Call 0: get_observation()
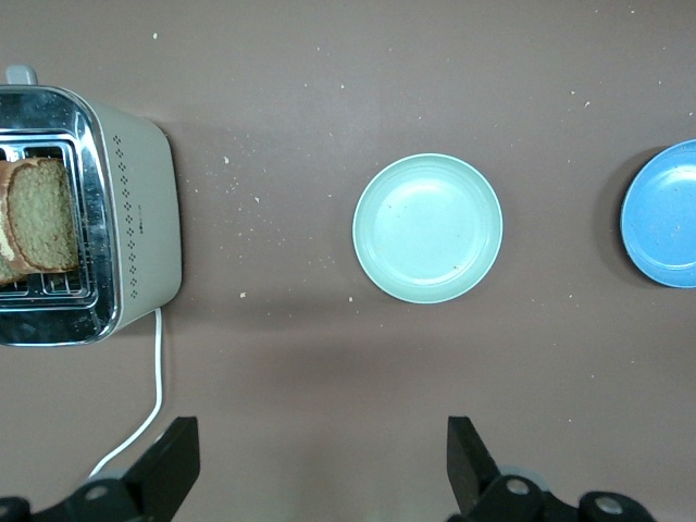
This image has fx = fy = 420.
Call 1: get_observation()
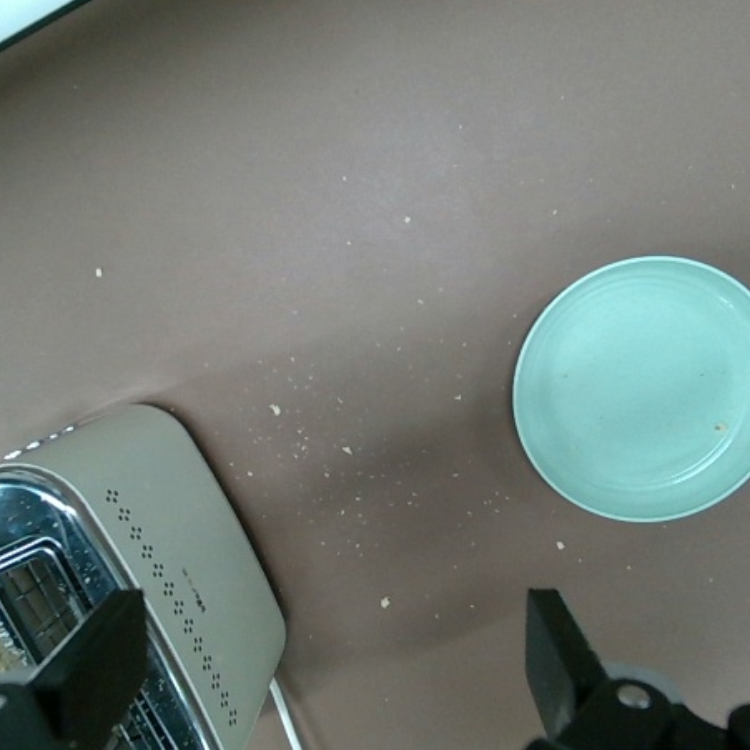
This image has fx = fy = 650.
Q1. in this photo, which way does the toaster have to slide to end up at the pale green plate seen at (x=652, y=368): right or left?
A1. right

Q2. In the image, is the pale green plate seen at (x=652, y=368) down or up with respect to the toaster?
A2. up

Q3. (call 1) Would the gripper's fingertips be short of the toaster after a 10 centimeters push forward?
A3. yes

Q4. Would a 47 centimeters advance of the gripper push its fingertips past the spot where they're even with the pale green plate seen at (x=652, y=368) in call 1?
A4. yes

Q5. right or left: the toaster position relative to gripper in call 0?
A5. left

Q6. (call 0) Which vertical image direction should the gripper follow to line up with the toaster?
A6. up

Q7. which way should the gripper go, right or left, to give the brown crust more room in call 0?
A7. right

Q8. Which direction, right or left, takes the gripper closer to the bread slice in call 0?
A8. left

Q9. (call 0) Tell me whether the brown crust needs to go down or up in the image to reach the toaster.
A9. up

